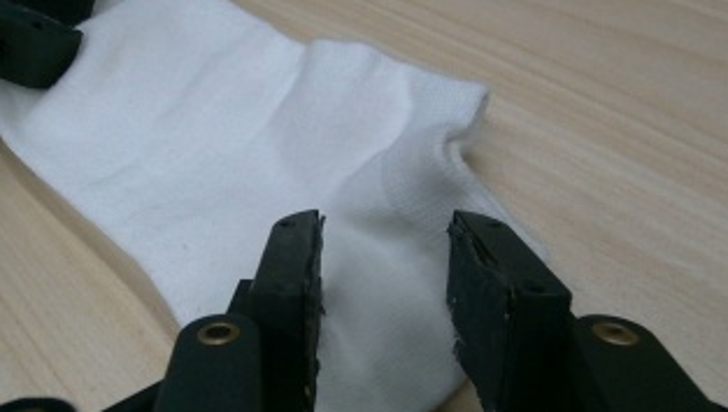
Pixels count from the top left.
Query: Work out how far the sock seen at (233,138) is from the camera's viewpoint. Tell me briefly.
Result: 136 mm, roughly.
Query: Taking the spot at pixel (717,143) as the closer one, how much farther is the spot at pixel (247,17)? Answer in a sentence.
Result: I'd say 37 mm.
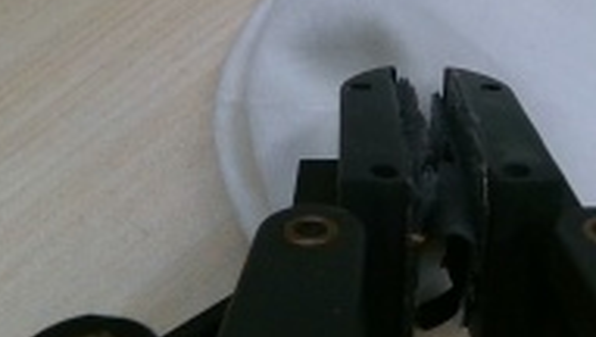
Query: Work out how far the spot at pixel (23,92) is from the camera's viewpoint. Tell me briefly.
Result: 148 mm, roughly.
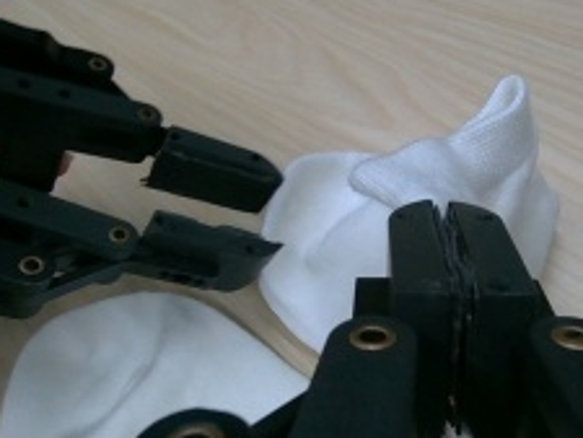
Query: Work out how far the spot at pixel (516,343) is from the camera's viewpoint. Tell me briefly.
Result: 70 mm, roughly.
